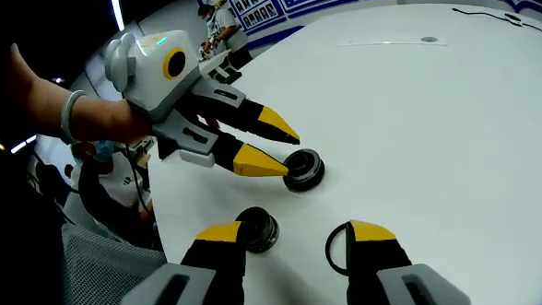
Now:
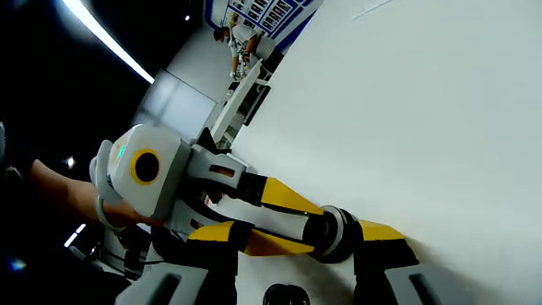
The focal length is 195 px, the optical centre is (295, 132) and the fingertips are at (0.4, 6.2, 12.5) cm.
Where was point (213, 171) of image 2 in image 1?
[217, 93]
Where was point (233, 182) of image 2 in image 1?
[236, 103]
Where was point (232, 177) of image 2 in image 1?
[235, 100]
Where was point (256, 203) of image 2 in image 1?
[245, 127]
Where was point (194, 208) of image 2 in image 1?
[190, 120]
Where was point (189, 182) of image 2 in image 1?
[191, 98]
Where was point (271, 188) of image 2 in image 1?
[266, 113]
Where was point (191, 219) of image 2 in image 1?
[184, 127]
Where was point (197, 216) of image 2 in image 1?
[192, 126]
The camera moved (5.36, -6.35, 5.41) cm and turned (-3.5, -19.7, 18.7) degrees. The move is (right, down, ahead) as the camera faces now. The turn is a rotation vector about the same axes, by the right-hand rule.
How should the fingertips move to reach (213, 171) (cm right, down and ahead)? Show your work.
Match in image 1: (217, 93)
Lens distortion: small
With the camera's turn undone = (217, 93) rotated by (3.5, 19.7, -18.7) degrees = (277, 99)
Parallax in y = 99 - 171 = -72 px
Pixels from centre = 99 - 132 = -33 px
Depth = (focal length × move down - pixels from centre × move ahead) / parallax = (195 × (-6.35) - (-33) × 5.41) / (-72) = (-1238.25 - (-178.53)) / (-72) = -1059.72 / (-72) = 14.7 cm
Right of the camera ≈ -6.7 cm
Down from the camera ≈ 3.2 cm
From the fingertips = (right, down, depth) - fingertips = (-6.7, 3.2, 14.7) - (0.4, 6.2, 12.5) = (-7.1, -3.0, 2.2) cm
Between the fingers? no
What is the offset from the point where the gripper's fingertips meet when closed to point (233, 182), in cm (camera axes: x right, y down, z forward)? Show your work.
Match in image 1: (236, 103)
Lens distortion: small
With the camera's turn undone = (236, 103) rotated by (3.5, 19.7, -18.7) degrees = (296, 102)
Parallax in y = 102 - 182 = -80 px
Pixels from centre = 102 - 132 = -30 px
Depth = (focal length × move down - pixels from centre × move ahead) / parallax = (195 × (-6.35) - (-30) × 5.41) / (-80) = (-1238.25 - (-162.3)) / (-80) = -1075.95 / (-80) = 13.4 cm
Right of the camera ≈ -4.6 cm
Down from the camera ≈ 3.7 cm
From the fingertips = (right, down, depth) - fingertips = (-4.6, 3.7, 13.4) - (0.4, 6.2, 12.5) = (-5.0, -2.5, 0.9) cm
Between the fingers? no
